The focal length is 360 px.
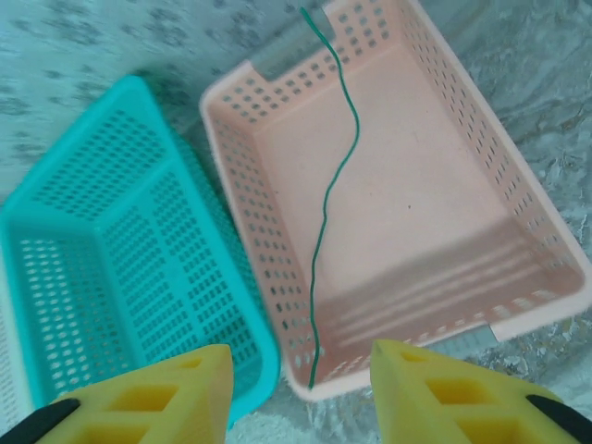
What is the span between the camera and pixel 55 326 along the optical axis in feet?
1.30

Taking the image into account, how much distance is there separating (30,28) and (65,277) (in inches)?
10.67

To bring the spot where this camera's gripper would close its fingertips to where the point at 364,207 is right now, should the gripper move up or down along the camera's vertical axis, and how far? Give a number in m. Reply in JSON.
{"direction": "up", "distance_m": 0.050}

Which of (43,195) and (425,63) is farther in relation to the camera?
(43,195)

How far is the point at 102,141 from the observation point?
42.1 centimetres

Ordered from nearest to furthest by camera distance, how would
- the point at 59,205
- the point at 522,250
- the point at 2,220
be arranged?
the point at 522,250
the point at 2,220
the point at 59,205

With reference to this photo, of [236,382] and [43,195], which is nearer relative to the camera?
[236,382]

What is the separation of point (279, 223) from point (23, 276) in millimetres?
299

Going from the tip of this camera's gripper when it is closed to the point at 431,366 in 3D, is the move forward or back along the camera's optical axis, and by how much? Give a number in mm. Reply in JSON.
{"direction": "back", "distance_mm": 19}

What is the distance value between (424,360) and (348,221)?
0.920 feet

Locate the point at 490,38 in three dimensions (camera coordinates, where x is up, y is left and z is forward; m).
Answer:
(0.172, -0.181, 0.334)

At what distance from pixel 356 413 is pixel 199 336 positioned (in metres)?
0.19

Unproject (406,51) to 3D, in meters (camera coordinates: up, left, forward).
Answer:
(0.172, -0.110, 0.360)

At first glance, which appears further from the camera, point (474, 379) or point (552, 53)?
point (552, 53)

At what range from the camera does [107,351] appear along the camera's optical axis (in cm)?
42.1

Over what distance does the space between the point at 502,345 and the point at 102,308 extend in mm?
437

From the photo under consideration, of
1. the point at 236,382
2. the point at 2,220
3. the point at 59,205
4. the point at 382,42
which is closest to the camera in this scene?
the point at 236,382

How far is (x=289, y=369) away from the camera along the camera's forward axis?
26.9 centimetres

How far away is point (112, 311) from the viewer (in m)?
0.45

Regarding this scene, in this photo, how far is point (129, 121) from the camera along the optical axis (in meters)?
0.41

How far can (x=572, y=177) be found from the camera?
0.944 feet

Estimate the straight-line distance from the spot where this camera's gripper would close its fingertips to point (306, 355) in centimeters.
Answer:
21.9

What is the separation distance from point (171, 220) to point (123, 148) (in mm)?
104

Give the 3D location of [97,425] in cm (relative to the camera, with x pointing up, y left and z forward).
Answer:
(-3.3, 3.3, 5.9)

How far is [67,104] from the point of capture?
1.317ft

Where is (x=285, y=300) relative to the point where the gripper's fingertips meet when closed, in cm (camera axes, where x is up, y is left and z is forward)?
(-3.1, 1.1, 21.6)

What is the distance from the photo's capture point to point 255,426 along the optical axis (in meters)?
0.36
